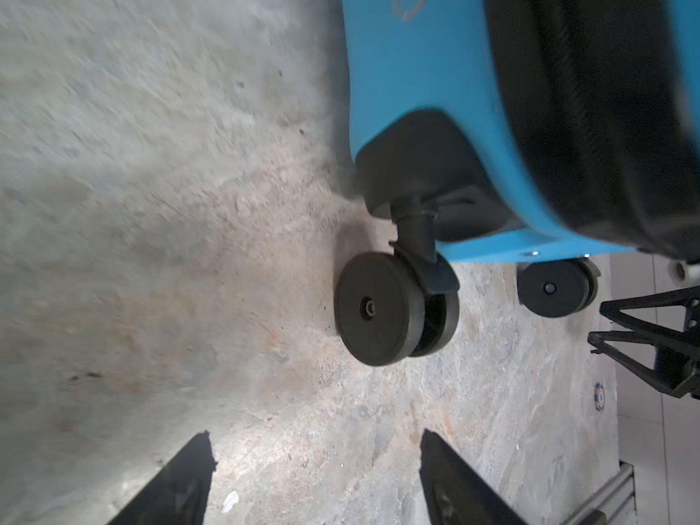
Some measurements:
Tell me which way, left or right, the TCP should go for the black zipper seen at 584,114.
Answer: Right, judging by the image.
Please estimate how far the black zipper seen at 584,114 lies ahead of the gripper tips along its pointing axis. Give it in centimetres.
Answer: The black zipper seen at 584,114 is 3.5 centimetres ahead.
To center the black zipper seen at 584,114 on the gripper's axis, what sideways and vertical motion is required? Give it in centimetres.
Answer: It's 8.0 centimetres to the right and 8.9 centimetres up in the gripper's frame.
